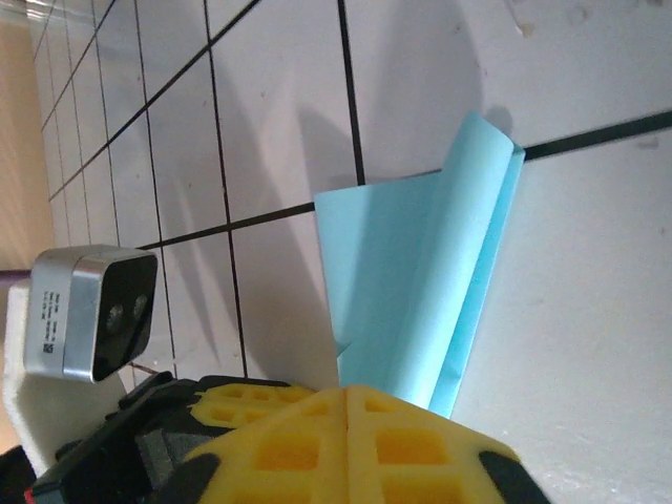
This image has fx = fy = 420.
| est. distance the surface at (131, 450) to the surface at (356, 174) (cm) | 12.5 |
| range to the surface at (443, 392) (cm) | 13.2 |
| the surface at (306, 253) observed depth (cm) | 18.0 |
| the surface at (532, 382) observed depth (cm) | 11.3 |
| the surface at (356, 174) z-depth (cm) | 15.4 |
| distance from camera to the surface at (131, 450) (cm) | 14.1 |
| the surface at (239, 69) observed depth (cm) | 20.5 |
